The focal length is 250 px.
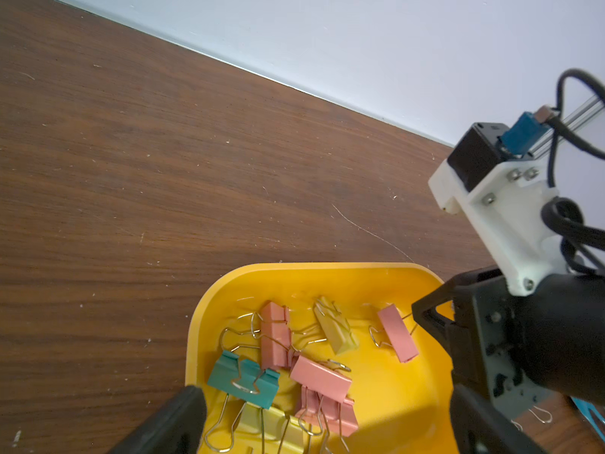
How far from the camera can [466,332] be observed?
131 mm

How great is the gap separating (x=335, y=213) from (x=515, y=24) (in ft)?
1.41

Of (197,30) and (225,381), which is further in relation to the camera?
(197,30)

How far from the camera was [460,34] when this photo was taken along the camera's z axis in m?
0.42

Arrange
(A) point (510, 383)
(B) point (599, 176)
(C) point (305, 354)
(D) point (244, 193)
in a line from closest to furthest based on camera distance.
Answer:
1. (A) point (510, 383)
2. (C) point (305, 354)
3. (D) point (244, 193)
4. (B) point (599, 176)

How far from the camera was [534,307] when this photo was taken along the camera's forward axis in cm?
12.1

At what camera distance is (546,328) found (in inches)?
4.42

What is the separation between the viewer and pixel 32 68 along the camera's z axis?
0.30 m

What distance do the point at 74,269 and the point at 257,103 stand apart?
0.30 meters

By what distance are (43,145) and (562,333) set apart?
0.41m

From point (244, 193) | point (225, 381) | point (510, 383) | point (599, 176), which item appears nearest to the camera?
point (510, 383)

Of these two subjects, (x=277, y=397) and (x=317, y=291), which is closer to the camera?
(x=277, y=397)

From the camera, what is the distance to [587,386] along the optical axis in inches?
3.75

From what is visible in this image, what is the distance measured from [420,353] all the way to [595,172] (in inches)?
23.45

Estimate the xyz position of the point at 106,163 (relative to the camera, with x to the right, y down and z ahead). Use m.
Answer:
(-0.193, -0.057, 0.274)

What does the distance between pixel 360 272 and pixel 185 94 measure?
320mm

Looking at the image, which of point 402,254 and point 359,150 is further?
point 359,150

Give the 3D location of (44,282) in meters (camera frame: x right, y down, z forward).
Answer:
(-0.193, 0.040, 0.207)

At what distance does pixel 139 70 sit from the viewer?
358 millimetres

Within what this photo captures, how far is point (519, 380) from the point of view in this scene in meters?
0.12

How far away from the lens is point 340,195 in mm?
369

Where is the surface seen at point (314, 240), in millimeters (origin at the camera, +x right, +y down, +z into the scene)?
(16, 16, 311)

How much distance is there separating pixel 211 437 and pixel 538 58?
71.2 cm
